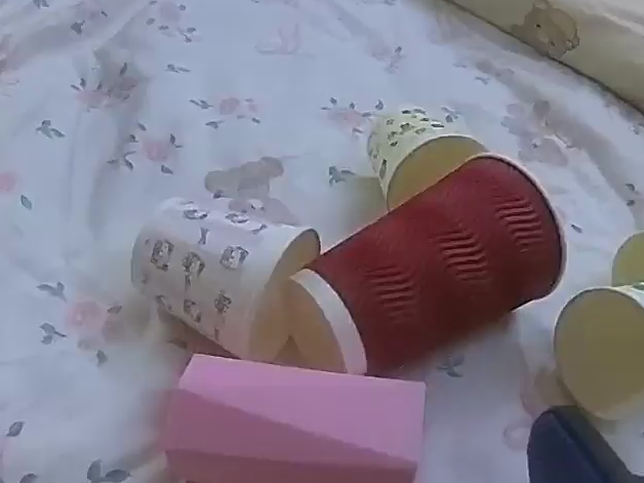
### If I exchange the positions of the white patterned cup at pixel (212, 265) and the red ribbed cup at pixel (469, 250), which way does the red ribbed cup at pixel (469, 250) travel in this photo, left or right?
left

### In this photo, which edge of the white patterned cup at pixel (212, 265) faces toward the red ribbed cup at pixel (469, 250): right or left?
right

